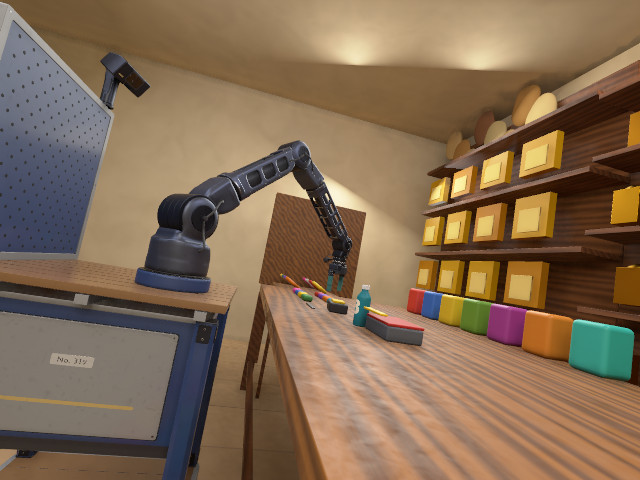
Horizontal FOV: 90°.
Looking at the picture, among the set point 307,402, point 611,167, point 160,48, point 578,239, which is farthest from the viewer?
point 160,48

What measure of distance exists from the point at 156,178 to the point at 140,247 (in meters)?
0.799

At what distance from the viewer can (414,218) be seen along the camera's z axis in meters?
4.260

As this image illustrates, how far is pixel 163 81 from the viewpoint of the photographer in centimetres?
369.8

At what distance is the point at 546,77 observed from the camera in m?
2.821

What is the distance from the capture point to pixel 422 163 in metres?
4.331

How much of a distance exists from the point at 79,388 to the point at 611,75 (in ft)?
11.046

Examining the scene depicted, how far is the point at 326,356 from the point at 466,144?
372.4cm

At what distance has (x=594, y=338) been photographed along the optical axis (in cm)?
109.9

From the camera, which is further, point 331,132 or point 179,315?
point 331,132

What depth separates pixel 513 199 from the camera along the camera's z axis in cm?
269.9

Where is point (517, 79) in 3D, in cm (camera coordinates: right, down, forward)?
(180.5, -146.7, 291.1)

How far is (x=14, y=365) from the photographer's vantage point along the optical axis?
69.7 centimetres

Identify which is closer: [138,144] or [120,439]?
[120,439]

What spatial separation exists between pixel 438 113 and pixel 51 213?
12.333 ft

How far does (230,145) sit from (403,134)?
226.9 centimetres

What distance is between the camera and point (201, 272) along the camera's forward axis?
0.908 m

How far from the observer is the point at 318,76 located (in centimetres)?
341.5

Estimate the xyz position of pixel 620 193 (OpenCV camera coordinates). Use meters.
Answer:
(1.721, -0.266, 1.824)

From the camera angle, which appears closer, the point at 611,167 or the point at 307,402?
the point at 307,402

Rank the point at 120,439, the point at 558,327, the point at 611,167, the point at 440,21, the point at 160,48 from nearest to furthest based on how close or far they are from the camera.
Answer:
the point at 120,439
the point at 558,327
the point at 611,167
the point at 440,21
the point at 160,48

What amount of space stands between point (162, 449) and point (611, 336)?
54.94 inches

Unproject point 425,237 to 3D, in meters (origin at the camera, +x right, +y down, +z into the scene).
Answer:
(1.243, -0.029, 3.754)
